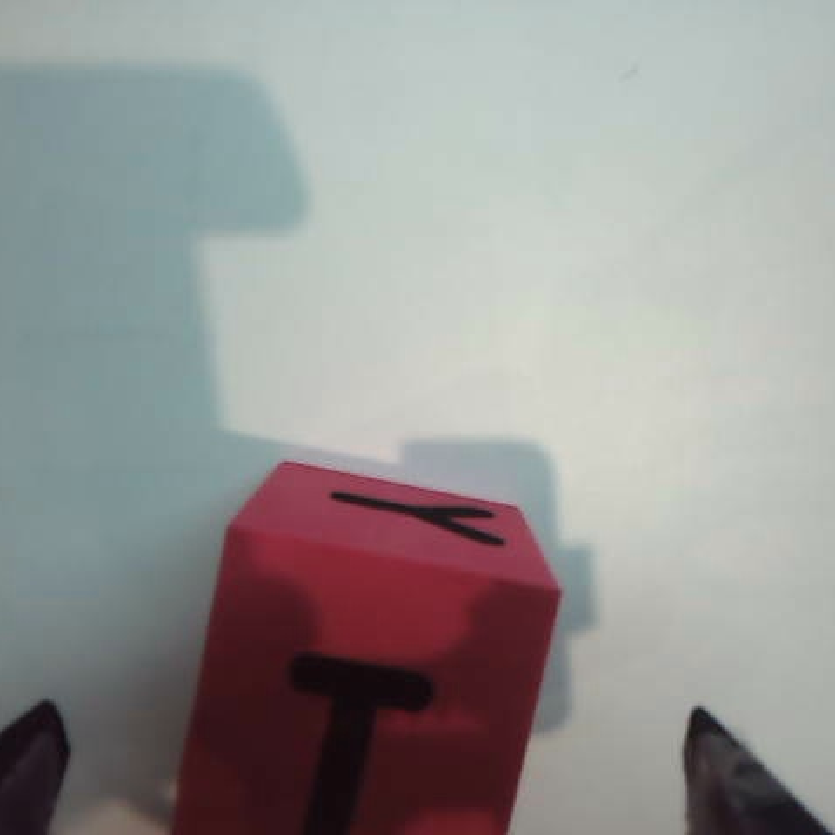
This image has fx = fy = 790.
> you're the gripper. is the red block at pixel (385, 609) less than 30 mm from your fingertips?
Yes.
